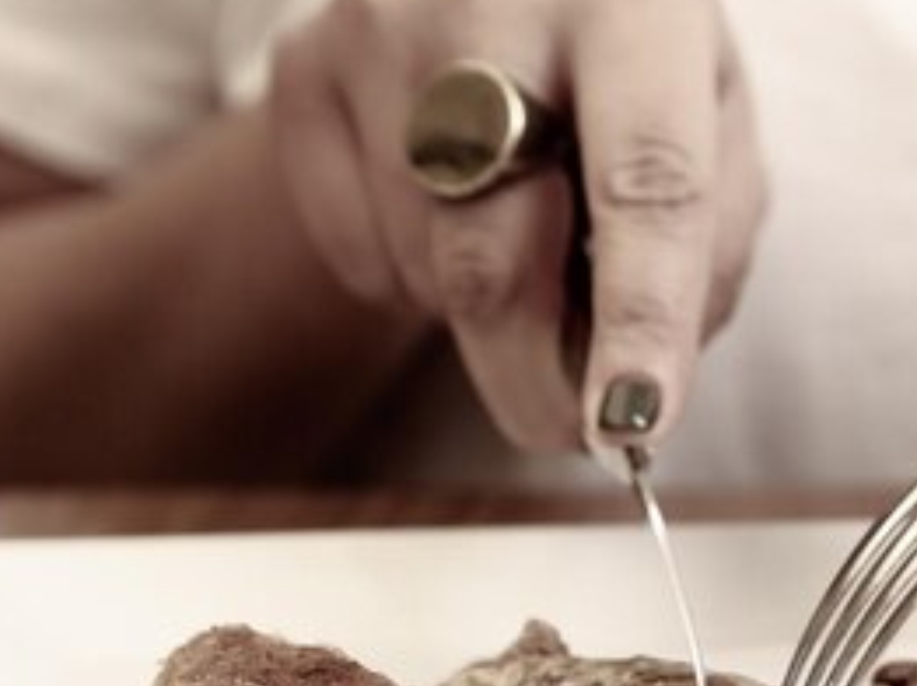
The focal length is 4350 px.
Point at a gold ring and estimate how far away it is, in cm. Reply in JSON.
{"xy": [477, 131], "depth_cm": 69.9}
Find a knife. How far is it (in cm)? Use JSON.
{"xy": [673, 582], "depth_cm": 66.6}
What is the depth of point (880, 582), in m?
0.637
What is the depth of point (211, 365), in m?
0.874
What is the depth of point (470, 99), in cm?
70.1
